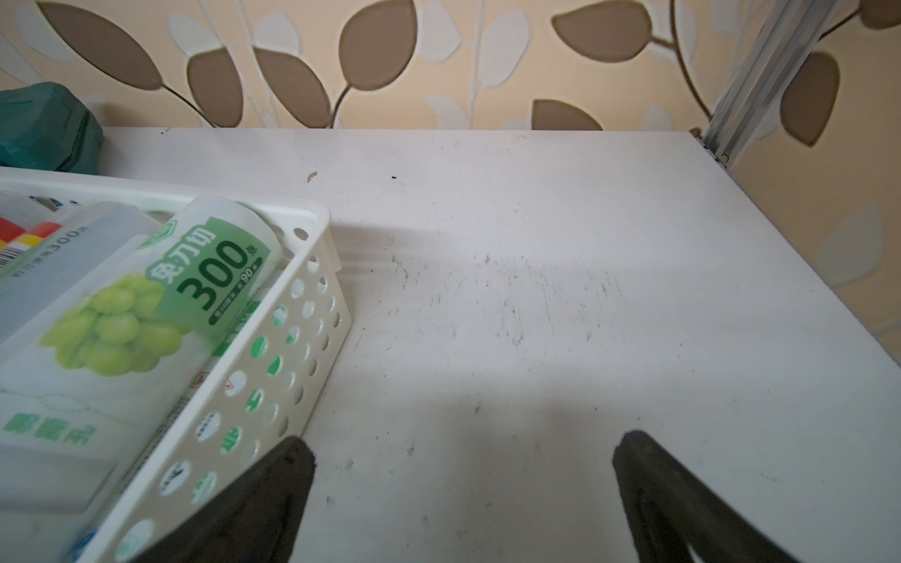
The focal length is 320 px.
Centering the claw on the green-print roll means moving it 12.5 cm to the left and 2.2 cm up.
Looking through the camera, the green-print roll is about 11.8 cm away.
